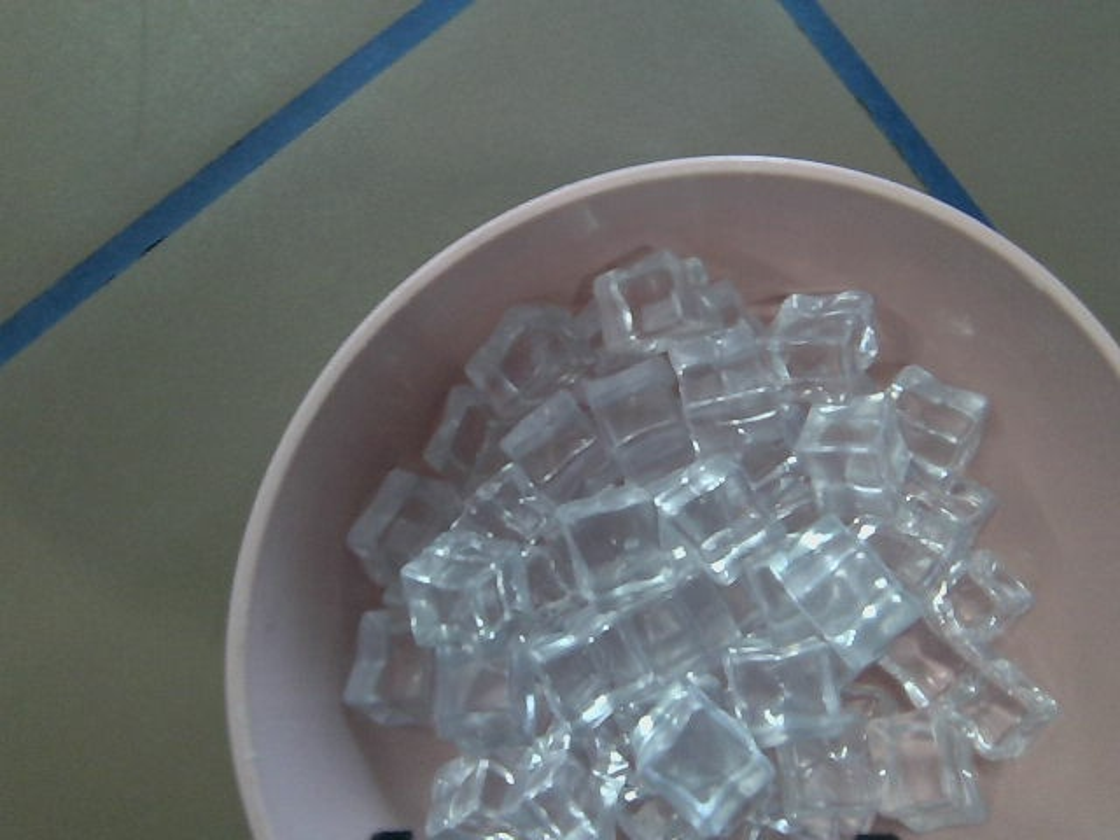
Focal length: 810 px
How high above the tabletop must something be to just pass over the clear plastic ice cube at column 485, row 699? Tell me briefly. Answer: It reaches 5.7 centimetres.
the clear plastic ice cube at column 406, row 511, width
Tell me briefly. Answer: My estimate is 1.8 centimetres.
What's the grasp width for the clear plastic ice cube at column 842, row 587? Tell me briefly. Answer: Approximately 2.3 centimetres.
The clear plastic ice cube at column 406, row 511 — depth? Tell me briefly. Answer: Somewhere near 21.0 centimetres.
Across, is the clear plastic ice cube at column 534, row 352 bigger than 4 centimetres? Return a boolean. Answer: false
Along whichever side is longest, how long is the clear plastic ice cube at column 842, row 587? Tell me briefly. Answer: Around 3.5 centimetres, longest side.
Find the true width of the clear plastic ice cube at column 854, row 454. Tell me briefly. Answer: It measures about 2.8 centimetres.
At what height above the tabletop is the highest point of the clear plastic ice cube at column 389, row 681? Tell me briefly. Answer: Its top is 5.3 centimetres up.
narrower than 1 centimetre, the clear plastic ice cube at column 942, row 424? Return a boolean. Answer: false
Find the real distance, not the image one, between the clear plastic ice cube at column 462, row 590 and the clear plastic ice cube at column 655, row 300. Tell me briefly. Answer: About 8.7 centimetres, straight-line.
